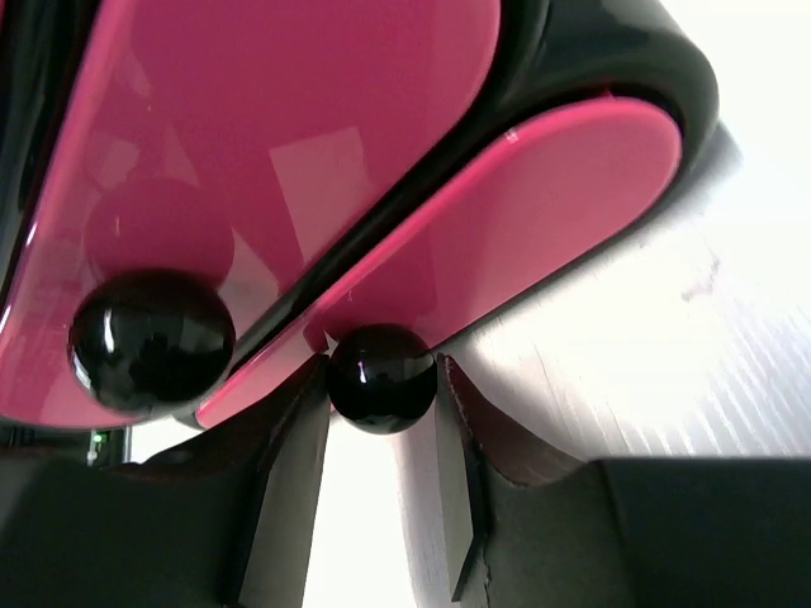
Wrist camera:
- the round black knob @ <382, 373> grip opening (centimeters): 3
- estimated depth of the round black knob @ <382, 373> (centimeters): 12
